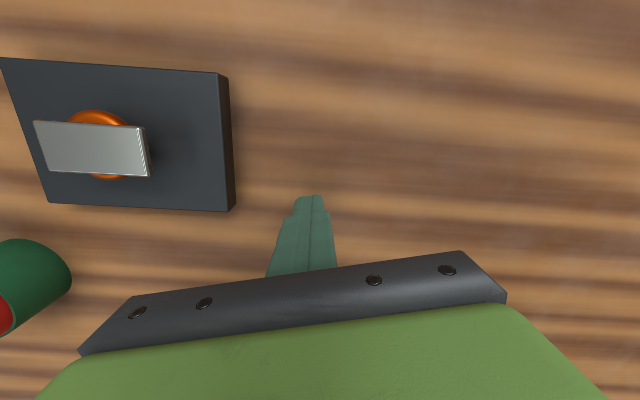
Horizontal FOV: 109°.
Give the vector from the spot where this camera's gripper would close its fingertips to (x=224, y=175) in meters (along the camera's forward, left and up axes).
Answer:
(-0.012, 0.065, 0.026)

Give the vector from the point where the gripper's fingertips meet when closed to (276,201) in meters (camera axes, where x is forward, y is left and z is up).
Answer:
(0.016, 0.031, 0.006)

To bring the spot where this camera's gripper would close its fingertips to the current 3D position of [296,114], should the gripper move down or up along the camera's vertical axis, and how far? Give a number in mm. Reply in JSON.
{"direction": "up", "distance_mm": 74}

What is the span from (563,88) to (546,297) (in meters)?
0.205

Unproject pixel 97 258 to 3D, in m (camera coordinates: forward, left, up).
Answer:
(0.219, 0.212, -0.056)

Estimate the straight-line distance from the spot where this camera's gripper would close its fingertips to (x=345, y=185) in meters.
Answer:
0.037

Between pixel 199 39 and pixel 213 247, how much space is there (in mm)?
167

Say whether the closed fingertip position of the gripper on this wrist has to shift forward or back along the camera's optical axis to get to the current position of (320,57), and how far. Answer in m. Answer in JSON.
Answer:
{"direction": "back", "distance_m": 0.020}

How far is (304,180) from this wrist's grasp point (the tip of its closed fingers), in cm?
2.7

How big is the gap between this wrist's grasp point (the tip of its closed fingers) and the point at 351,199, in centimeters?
3.9

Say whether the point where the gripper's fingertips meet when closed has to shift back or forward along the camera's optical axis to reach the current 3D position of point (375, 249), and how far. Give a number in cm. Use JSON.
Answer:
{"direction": "forward", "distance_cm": 3.4}

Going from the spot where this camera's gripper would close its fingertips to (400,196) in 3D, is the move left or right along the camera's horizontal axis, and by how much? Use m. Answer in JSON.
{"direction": "right", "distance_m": 0.078}

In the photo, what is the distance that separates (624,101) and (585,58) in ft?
0.166

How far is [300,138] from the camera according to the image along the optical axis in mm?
184

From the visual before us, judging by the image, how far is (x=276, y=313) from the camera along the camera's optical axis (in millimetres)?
60

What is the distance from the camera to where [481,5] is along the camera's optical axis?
0.156 m

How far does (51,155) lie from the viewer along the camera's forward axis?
0.444 ft

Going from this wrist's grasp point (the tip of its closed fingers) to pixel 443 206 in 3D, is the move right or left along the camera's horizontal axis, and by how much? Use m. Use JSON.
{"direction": "right", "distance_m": 0.117}

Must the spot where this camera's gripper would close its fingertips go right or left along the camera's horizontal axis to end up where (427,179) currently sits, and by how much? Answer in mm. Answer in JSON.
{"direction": "right", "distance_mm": 99}

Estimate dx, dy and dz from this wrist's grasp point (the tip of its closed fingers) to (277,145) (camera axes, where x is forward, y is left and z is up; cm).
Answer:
(0.0, 2.7, 5.2)
